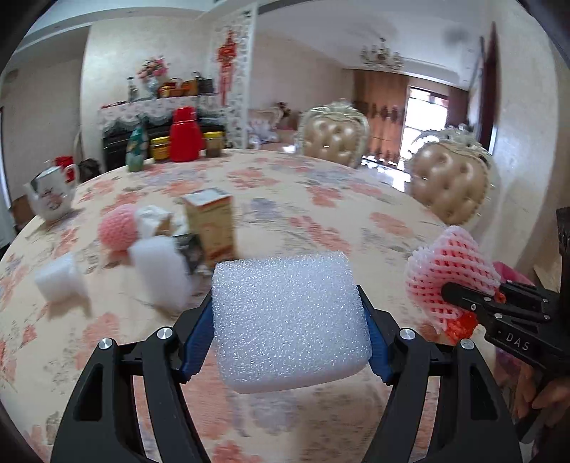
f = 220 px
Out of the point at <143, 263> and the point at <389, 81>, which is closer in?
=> the point at <143, 263>
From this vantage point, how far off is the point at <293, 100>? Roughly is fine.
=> about 3771 millimetres
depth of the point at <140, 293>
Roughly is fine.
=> about 233 millimetres
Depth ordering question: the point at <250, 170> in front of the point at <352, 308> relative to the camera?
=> no
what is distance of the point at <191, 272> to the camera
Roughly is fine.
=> about 243 millimetres
